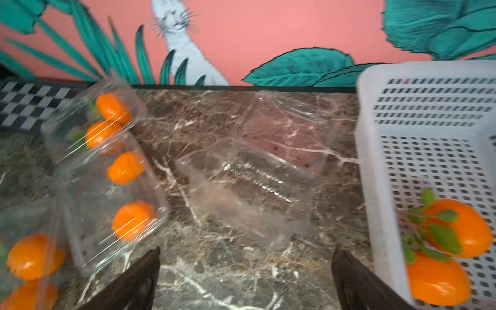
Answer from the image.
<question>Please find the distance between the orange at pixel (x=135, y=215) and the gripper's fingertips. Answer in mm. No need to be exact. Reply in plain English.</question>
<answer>The distance separating the orange at pixel (x=135, y=215) from the fingertips is 239 millimetres.</answer>
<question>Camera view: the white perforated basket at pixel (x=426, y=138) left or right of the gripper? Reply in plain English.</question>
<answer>Relative to the gripper, the white perforated basket is on the right.</answer>
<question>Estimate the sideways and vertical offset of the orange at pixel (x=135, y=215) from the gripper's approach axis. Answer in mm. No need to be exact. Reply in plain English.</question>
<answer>The alignment correction needed for the orange at pixel (x=135, y=215) in the gripper's own frame is 169 millimetres left and 101 millimetres down.</answer>
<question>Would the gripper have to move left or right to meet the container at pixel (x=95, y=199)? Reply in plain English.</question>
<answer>In the photo, the container at pixel (x=95, y=199) is found to the left of the gripper.</answer>
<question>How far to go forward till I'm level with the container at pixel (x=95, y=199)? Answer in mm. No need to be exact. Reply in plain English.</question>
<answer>Counting only the direction the gripper points, the container at pixel (x=95, y=199) is ahead of the jaw tips by 199 millimetres.</answer>
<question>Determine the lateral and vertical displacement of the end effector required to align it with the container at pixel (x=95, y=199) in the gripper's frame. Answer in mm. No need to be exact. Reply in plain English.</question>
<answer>The sideways and vertical offset from the gripper's axis to the container at pixel (x=95, y=199) is 288 millimetres left and 123 millimetres down.</answer>
